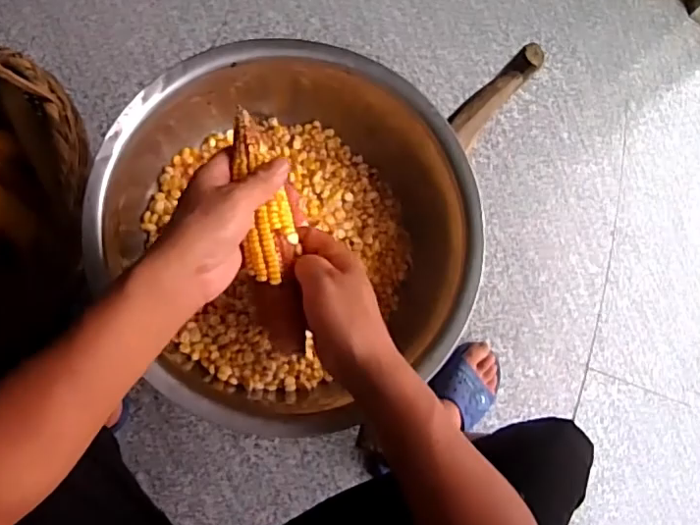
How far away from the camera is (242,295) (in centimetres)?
54.4

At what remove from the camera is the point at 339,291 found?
44.3cm

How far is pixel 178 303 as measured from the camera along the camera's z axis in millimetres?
406

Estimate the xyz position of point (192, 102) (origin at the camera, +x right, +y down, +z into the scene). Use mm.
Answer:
(-160, -167, 596)

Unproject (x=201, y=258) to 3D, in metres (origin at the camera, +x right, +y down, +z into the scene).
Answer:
(-0.101, -0.003, 0.406)

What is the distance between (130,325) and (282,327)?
0.457 feet

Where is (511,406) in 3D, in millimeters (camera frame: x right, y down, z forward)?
(281, 238, 980)

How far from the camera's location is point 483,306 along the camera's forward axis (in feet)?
3.263

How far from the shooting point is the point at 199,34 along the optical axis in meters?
0.976

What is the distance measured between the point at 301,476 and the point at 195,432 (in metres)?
0.176

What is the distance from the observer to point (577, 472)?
47.4 cm

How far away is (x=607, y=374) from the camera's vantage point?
3.387 feet

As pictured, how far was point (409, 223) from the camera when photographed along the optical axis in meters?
0.608

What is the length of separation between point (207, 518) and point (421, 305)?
0.518 m

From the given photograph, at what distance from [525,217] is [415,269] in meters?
0.505

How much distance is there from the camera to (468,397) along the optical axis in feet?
2.932

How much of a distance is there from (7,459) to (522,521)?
356 millimetres
